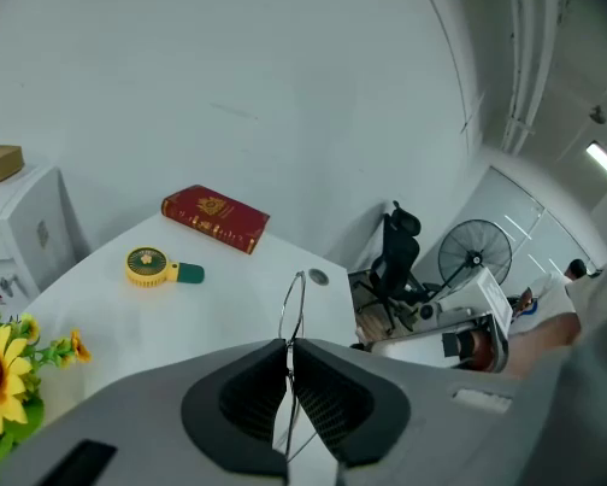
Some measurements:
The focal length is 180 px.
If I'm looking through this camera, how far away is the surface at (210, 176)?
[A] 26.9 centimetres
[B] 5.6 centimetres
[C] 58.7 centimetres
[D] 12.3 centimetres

[C] 58.7 centimetres

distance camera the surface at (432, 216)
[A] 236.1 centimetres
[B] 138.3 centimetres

[A] 236.1 centimetres

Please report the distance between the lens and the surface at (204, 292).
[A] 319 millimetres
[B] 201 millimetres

[A] 319 millimetres

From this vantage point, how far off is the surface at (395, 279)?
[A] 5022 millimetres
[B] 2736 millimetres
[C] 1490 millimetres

[C] 1490 millimetres

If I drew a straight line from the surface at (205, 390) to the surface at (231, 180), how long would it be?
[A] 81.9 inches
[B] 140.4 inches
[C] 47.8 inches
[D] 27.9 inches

[D] 27.9 inches

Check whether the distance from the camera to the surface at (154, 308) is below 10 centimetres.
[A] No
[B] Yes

[A] No

